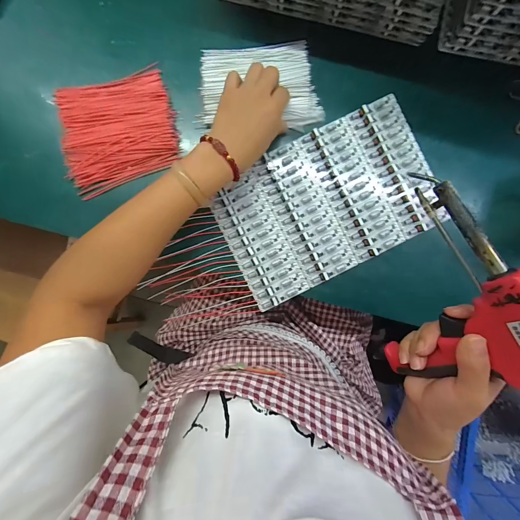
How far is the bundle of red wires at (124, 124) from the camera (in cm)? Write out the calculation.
Endpoints: (62, 147), (175, 119)
True size ≈ 15.7 cm
Size in pixels = √((175 − 62)² + (147 − 119)²) = 116 px
Focal length ≈ 270 px
Depth = focal length × true size / size in pixels = 270 × 15.7 / 116 = 36.5 cm
